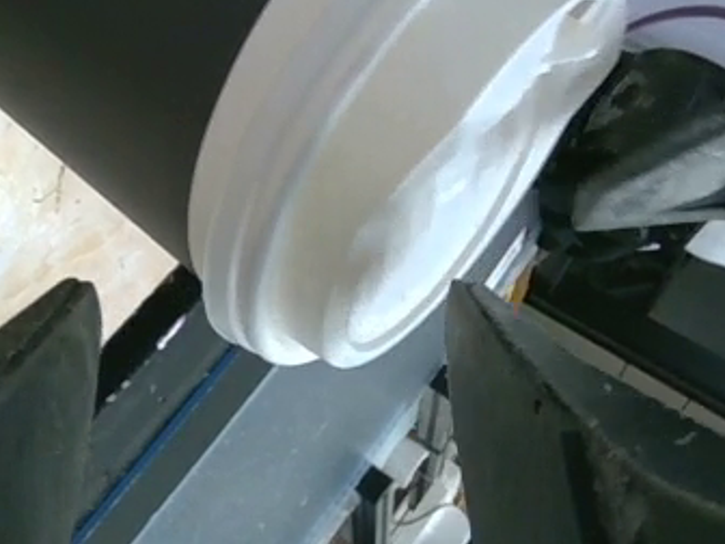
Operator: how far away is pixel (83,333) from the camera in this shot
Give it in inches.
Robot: 5.1 inches
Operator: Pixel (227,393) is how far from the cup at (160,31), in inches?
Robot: 13.9 inches
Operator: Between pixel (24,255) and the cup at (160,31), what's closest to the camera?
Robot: the cup at (160,31)
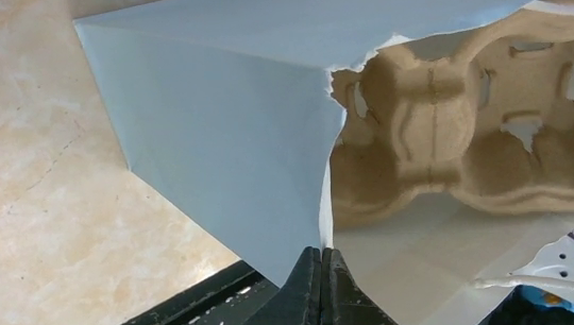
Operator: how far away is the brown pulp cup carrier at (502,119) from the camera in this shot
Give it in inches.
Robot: 9.2 inches
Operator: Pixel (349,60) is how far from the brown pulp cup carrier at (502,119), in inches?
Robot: 5.7 inches
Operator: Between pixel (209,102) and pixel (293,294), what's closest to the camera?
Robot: pixel (293,294)
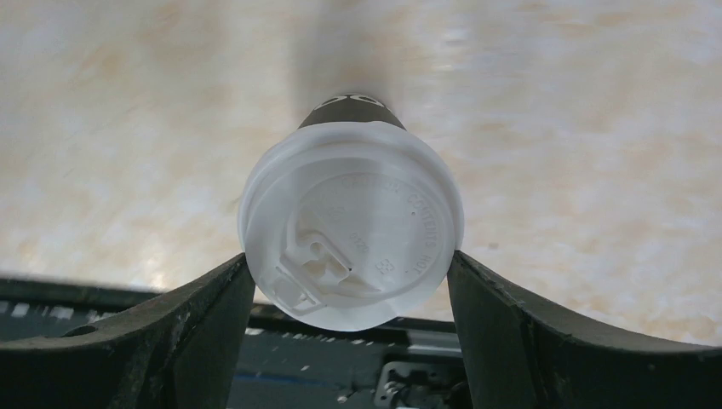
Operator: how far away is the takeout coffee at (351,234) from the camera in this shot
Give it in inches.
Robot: 5.2 inches
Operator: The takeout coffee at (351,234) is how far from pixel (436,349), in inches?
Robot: 10.2 inches
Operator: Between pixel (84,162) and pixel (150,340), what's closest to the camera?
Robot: pixel (150,340)
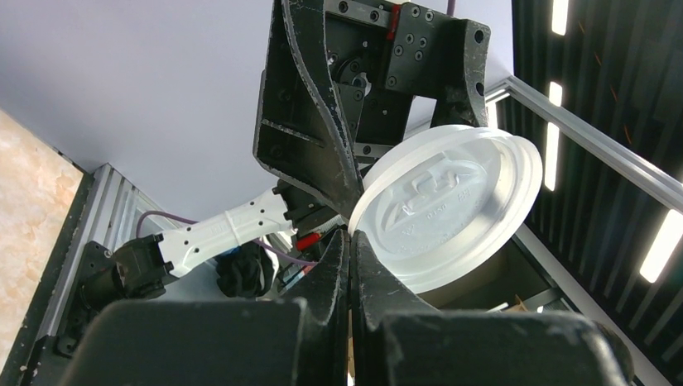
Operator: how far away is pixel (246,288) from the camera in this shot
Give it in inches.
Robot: 38.3 inches
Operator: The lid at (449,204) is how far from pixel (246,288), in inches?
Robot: 35.0 inches
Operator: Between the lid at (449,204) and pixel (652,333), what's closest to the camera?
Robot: the lid at (449,204)
